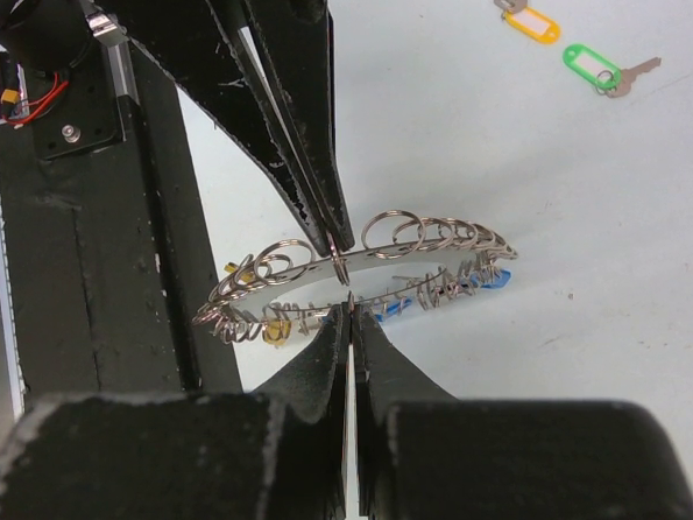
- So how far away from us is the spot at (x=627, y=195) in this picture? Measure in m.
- ~0.338 m
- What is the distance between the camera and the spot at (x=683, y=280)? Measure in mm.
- ~322 mm
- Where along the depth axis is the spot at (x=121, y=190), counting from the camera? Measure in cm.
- ~37.0 cm
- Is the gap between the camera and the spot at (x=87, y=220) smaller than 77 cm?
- yes
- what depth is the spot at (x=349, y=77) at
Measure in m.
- ~0.376 m
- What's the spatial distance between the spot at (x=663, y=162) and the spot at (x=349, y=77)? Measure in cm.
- ~25.4 cm
